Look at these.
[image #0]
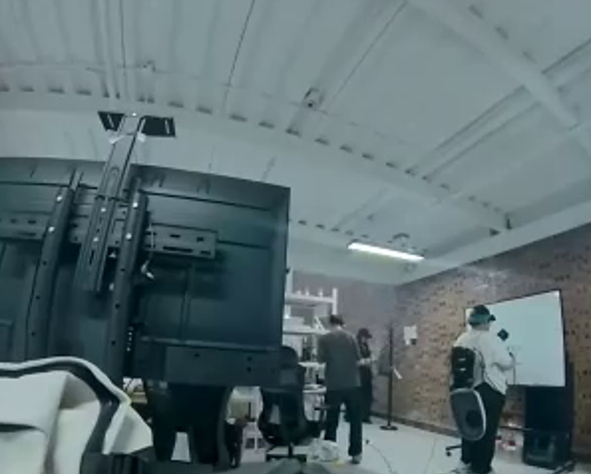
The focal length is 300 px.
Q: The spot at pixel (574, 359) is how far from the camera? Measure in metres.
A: 2.32 meters
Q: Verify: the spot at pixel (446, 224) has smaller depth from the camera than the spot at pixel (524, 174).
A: nope
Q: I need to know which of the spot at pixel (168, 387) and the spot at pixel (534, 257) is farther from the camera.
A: the spot at pixel (534, 257)
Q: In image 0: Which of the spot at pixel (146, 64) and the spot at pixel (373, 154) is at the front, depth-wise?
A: the spot at pixel (146, 64)
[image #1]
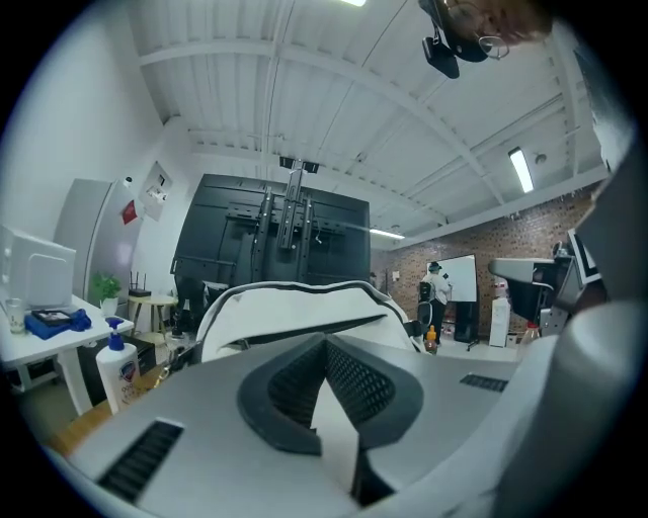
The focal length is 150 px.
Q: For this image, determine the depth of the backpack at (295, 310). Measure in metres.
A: 0.21 meters
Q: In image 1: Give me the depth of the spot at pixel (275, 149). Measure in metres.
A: 1.99 meters
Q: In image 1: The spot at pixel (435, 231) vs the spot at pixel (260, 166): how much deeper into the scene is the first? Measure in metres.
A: 1.35 meters
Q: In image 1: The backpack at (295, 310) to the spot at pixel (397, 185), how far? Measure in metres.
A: 3.14 meters
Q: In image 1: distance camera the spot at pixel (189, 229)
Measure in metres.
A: 0.74 meters
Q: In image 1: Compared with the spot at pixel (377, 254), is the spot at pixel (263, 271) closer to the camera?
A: yep
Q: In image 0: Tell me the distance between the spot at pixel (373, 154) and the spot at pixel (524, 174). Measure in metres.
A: 1.65 meters
